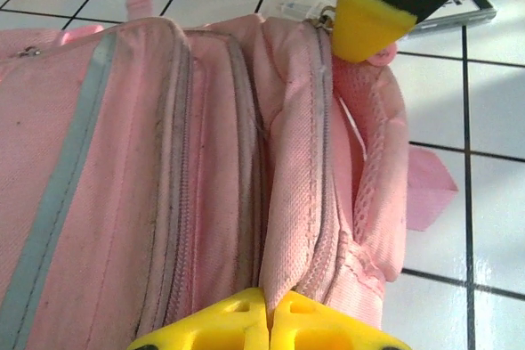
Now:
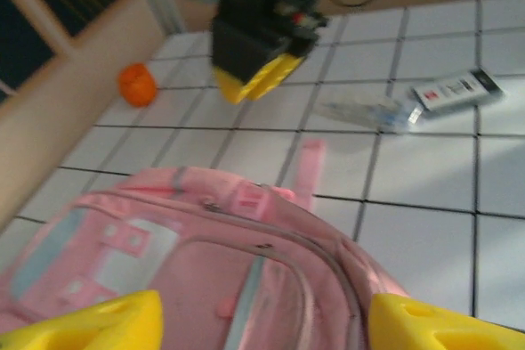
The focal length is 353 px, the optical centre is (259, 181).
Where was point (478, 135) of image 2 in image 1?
[466, 60]
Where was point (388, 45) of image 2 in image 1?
out of view
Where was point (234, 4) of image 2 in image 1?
moved
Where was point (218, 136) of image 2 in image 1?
hidden
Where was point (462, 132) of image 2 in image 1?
[448, 55]
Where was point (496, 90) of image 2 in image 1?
[488, 9]
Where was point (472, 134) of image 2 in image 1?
[460, 58]
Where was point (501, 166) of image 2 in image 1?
[493, 98]
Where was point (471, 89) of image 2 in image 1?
[460, 5]
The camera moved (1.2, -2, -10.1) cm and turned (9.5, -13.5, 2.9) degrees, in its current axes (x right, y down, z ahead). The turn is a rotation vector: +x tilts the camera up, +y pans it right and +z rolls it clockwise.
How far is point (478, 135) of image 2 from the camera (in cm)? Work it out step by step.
In image 1: (466, 60)
Lens distortion: small
Corrected for the turn = (466, 60) rotated by (-9.5, 13.5, -2.9) degrees = (577, 93)
Shift in x = 577 − 478 = 99 px
Pixels from centre = 577 − 259 = 318 px
Depth = (focal length × move right − pixels from centre × move ahead) ÷ shift = (353 × 1.2 − 318 × (-10.1)) ÷ 99 = (423.6 − (-3211.8)) ÷ 99 = 3635.4 ÷ 99 = 36.7 cm
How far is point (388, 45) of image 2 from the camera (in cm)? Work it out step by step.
In image 1: out of view, so can't triangulate
Depth ≈ 52.0 cm
